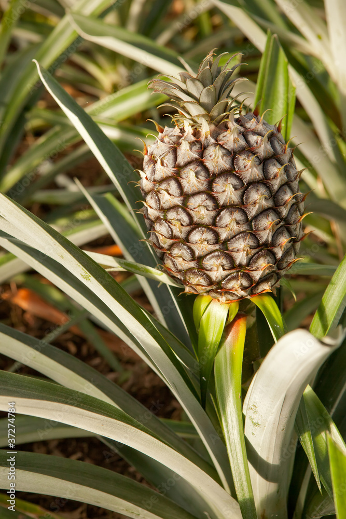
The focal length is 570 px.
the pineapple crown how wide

65 mm

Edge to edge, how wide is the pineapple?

122 mm

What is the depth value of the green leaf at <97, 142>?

491 mm

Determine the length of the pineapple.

179 mm

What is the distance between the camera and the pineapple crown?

440 mm

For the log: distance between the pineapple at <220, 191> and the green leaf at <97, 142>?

133 mm

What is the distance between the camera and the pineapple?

417 mm

